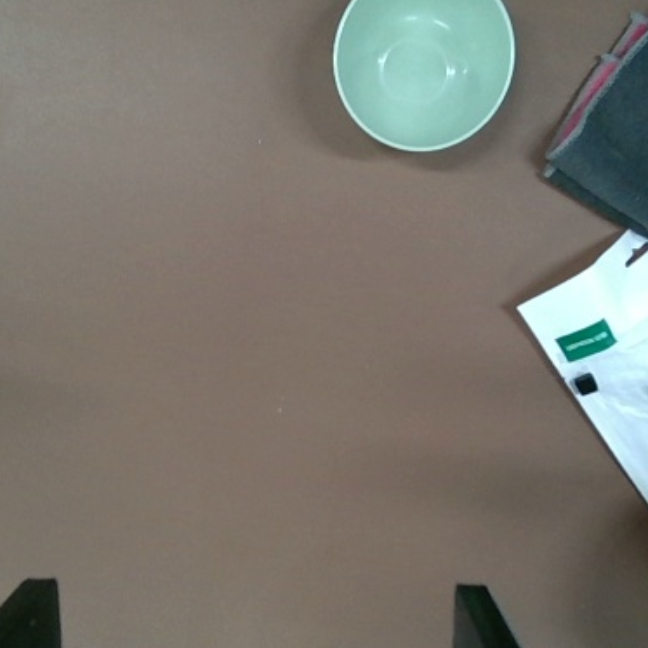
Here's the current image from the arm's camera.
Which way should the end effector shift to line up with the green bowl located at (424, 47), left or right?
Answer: right
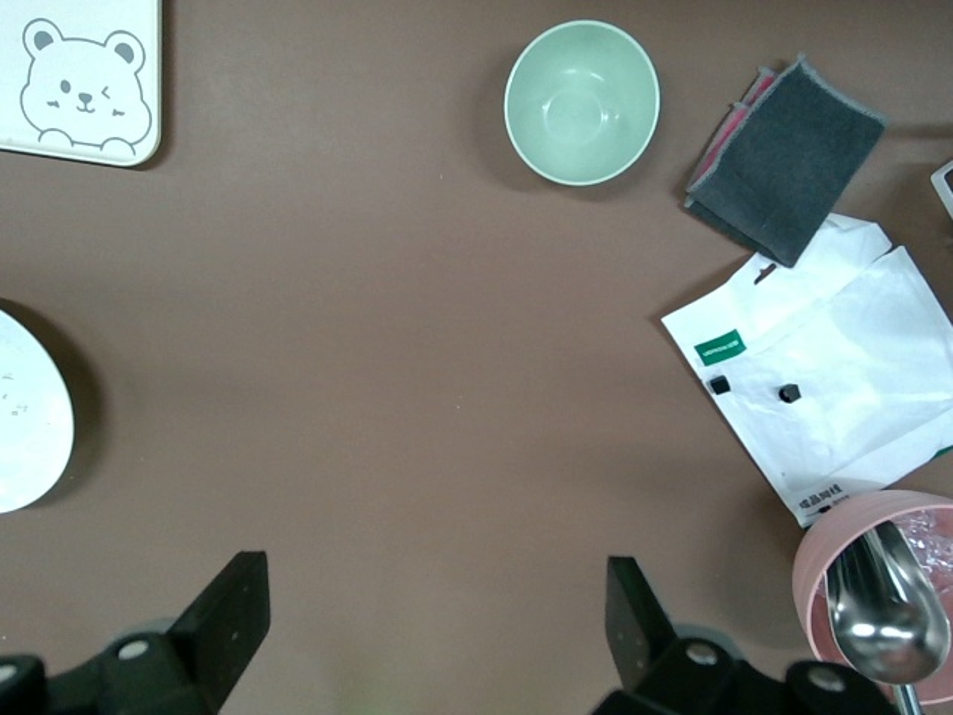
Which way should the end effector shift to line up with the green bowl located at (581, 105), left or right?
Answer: right
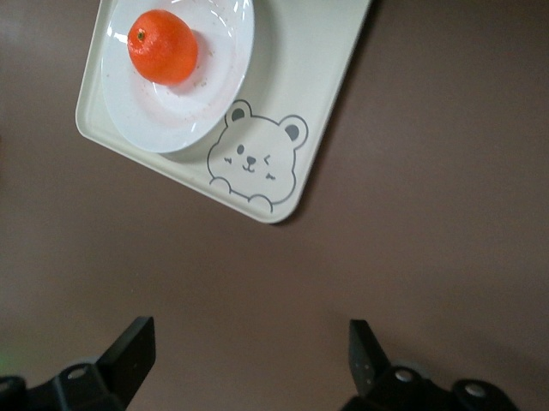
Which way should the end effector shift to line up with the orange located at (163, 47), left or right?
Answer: left
